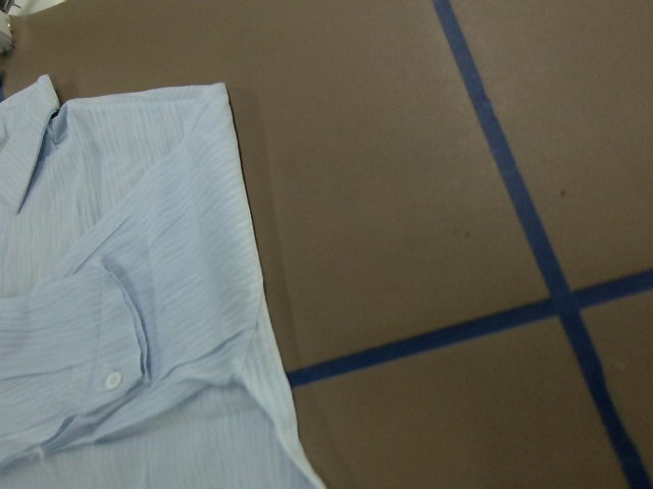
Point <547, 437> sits 235 millimetres from the camera.
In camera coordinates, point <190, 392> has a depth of 300 millimetres.
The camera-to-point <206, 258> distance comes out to 321 millimetres.
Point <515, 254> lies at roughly 260 millimetres from the camera.
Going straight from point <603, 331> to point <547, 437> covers 60 millimetres.
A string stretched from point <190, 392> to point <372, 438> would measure 119 millimetres.
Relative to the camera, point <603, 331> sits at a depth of 237 millimetres.
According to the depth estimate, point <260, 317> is 294 millimetres from the camera.
